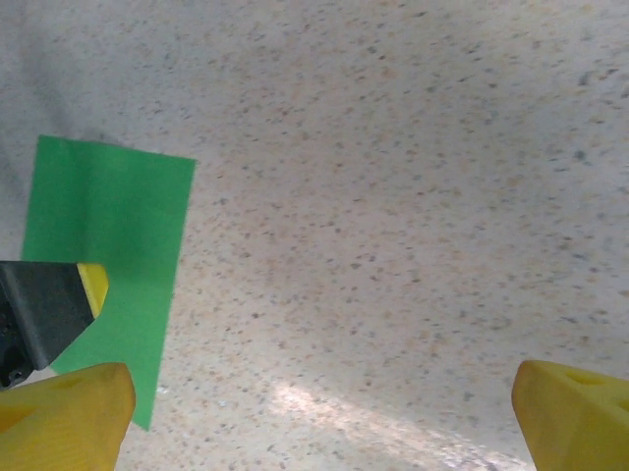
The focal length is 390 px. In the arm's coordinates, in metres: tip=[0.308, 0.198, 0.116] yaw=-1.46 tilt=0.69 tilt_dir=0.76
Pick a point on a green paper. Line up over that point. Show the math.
Green paper: at (108, 205)
Spot straight below the gripper: (417, 323)
Gap right in the picture: about -0.233 m
Gap up in the picture: about 0.076 m
Picture right, in the arm's axes = (cos(yaw), sin(yaw)) = (cos(-1.46), sin(-1.46)) = (0.111, -0.994)
Picture up, in the arm's axes = (-sin(yaw), cos(yaw)) = (0.994, 0.111)
Move = gap right * picture right + gap up * picture up = -0.233 * (0.111, -0.994) + 0.076 * (0.994, 0.111) = (0.050, 0.240) m
New position = tip + move = (0.308, 0.198) + (0.050, 0.240) = (0.358, 0.438) m
Length of the move = sqrt(0.050^2 + 0.240^2) = 0.245 m
Lined up already (within 0.02 m)? 0.245 >= 0.02, so no
